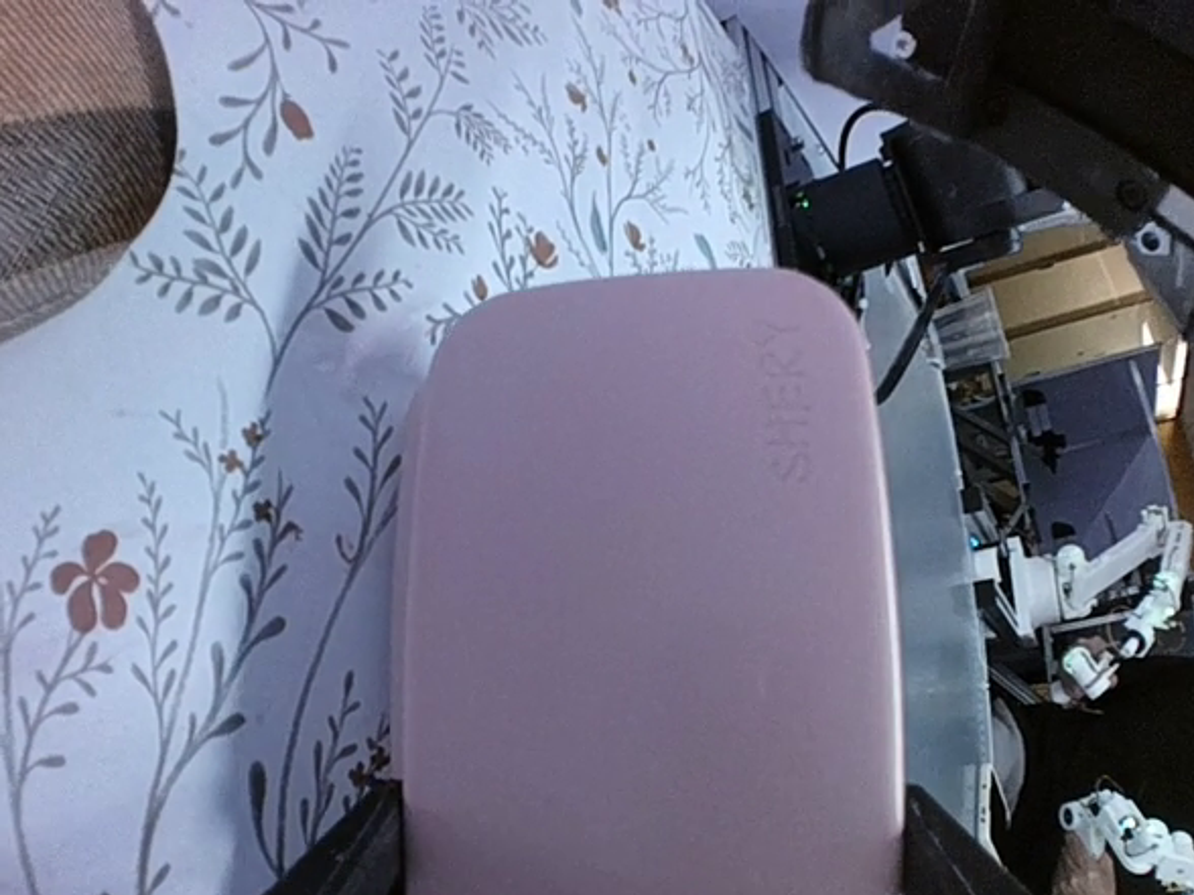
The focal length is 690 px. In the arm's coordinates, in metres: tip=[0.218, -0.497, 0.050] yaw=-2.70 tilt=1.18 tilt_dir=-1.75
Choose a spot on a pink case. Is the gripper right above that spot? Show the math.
Pink case: pixel (646, 695)
Going straight down, the gripper lands at: (645, 827)
Offset right in the picture ≈ -0.014 m
Offset up in the picture ≈ 0.019 m
Picture right, in the arm's axes = (cos(yaw), sin(yaw)) = (cos(-2.70), sin(-2.70)) = (-0.904, -0.427)
Picture up, in the arm's axes = (-sin(yaw), cos(yaw)) = (0.427, -0.904)
Move = offset right × picture right + offset up × picture up = -0.014 × (-0.904, -0.427) + 0.019 × (0.427, -0.904) = (0.021, -0.011) m
Goal = tip + move = (0.218, -0.497) + (0.021, -0.011) = (0.239, -0.508) m
Length of the move = √(0.021² + (-0.011)²) = 0.024 m
Lined up (within 0.02 m)? 0.024 ≥ 0.02, so no
